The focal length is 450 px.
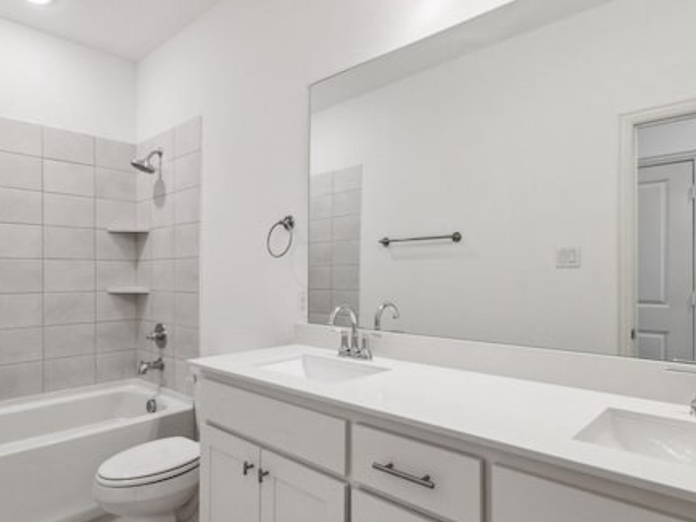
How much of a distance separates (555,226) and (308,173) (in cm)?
101

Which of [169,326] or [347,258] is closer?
[347,258]

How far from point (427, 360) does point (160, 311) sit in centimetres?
186

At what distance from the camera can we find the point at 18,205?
2.44 m

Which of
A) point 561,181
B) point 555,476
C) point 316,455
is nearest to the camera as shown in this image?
point 555,476

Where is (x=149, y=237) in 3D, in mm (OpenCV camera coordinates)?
(-1300, -149, 2858)

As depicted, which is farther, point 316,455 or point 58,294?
point 58,294

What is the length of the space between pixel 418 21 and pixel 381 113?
324 millimetres

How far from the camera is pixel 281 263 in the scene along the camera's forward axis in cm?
206

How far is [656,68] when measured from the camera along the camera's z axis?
4.00 ft

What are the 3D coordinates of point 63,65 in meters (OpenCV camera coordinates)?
(-1.72, -1.18, 2.65)

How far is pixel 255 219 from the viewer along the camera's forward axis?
218 centimetres

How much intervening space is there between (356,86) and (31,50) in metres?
2.04

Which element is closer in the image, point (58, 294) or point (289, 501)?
point (289, 501)

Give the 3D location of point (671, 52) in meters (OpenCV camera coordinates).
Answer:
(0.78, -0.50, 1.20)

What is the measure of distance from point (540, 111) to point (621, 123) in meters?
0.22

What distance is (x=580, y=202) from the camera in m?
1.33

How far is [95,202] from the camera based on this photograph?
277 centimetres

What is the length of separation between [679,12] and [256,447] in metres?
1.57

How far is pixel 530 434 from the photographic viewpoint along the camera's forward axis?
88 centimetres

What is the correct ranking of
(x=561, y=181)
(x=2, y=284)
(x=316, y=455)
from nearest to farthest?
(x=316, y=455) → (x=561, y=181) → (x=2, y=284)

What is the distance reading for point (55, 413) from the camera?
243 centimetres

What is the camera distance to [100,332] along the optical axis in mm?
2744
